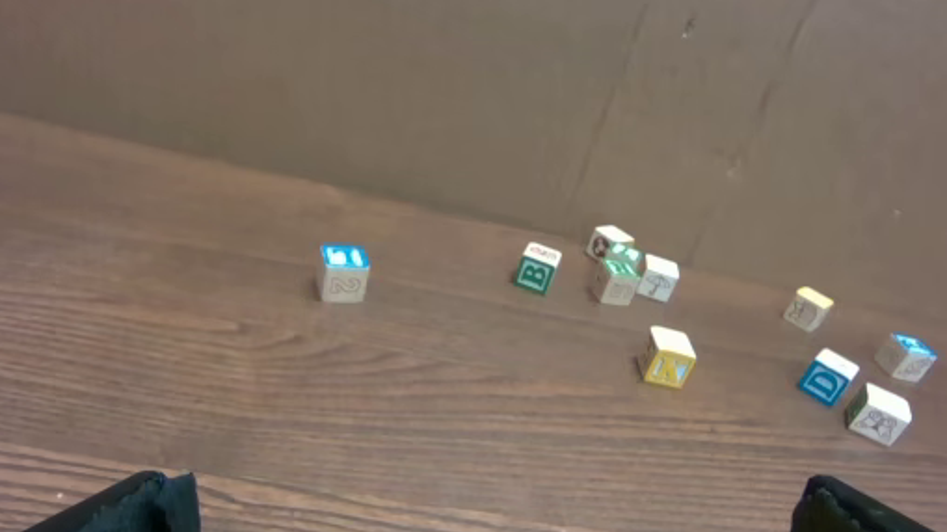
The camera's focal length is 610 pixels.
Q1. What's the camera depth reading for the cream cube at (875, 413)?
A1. About 17.6 in.

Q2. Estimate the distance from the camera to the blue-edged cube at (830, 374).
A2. About 18.7 in.

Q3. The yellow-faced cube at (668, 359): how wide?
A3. About 1.4 in.

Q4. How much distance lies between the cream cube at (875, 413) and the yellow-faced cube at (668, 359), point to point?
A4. About 6.4 in.

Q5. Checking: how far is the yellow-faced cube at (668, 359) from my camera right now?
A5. About 17.2 in.

